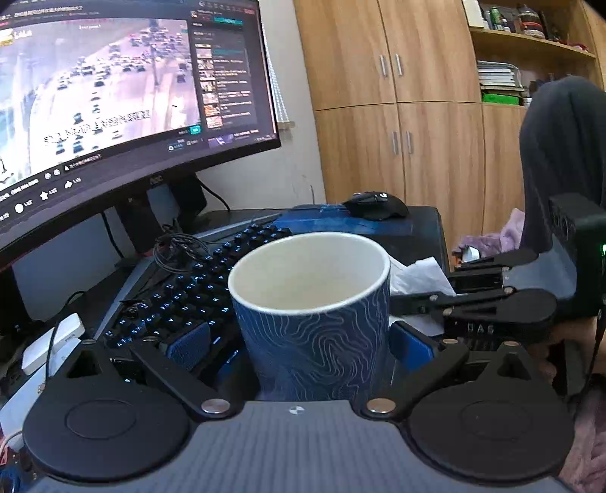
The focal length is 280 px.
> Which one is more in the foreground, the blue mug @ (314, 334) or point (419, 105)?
blue mug @ (314, 334)
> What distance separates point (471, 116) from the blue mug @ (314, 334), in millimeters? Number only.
1333
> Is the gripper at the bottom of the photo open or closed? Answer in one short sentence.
The gripper is open, with its jaws spread apart.
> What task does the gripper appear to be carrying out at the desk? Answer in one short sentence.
It seems to be picking up or placing a cup.
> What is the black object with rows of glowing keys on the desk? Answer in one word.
Keyboard
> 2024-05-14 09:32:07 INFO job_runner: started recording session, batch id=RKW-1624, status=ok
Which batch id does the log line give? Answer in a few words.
RKW-1624
